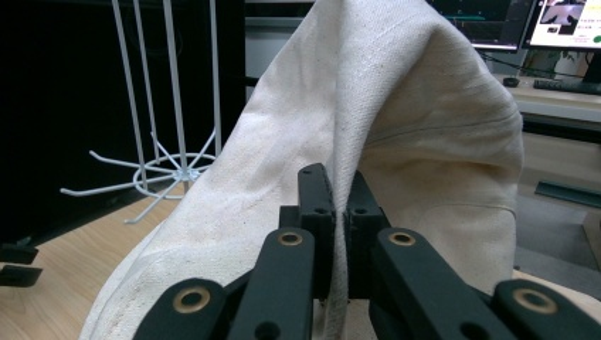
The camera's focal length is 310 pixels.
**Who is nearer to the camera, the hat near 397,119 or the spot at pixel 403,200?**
The hat near 397,119.

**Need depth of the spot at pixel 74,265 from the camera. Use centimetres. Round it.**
48 cm.

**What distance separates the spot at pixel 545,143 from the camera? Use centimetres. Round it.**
125 cm.

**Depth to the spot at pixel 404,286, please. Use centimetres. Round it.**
6 cm.

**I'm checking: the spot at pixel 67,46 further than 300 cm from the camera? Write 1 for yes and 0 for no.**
0

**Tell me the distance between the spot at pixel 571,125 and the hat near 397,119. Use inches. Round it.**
44 in.

